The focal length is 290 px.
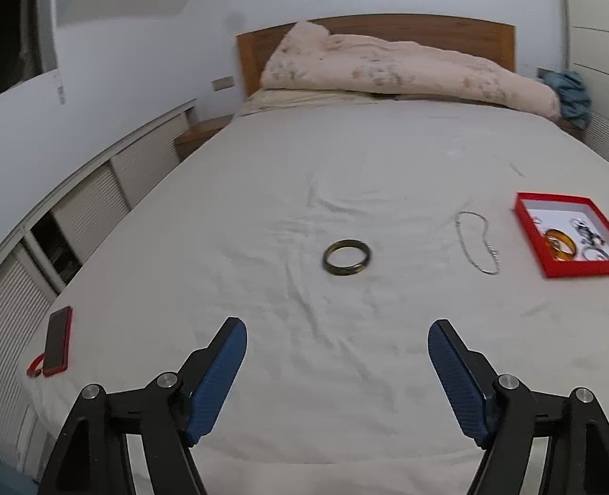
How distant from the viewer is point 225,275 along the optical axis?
46.5cm

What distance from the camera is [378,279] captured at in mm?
399

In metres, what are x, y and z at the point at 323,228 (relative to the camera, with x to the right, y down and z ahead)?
(0.035, -0.034, 0.519)

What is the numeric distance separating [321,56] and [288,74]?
0.231m

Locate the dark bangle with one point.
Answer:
(347, 256)

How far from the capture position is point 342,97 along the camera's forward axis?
4.391 ft

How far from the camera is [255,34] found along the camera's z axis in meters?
1.515

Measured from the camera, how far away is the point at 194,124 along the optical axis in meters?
1.985

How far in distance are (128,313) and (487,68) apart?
179.1 centimetres

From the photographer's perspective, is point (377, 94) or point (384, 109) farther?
point (377, 94)

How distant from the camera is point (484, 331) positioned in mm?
294

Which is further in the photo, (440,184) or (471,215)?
(440,184)

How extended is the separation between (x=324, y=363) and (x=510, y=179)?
612 mm

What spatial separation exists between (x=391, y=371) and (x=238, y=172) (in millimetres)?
701

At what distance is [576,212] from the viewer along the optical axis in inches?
16.20

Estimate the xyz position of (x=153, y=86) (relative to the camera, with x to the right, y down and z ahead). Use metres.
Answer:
(-0.988, -1.001, 1.433)

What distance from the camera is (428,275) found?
386 mm

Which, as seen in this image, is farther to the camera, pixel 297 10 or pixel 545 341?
pixel 297 10
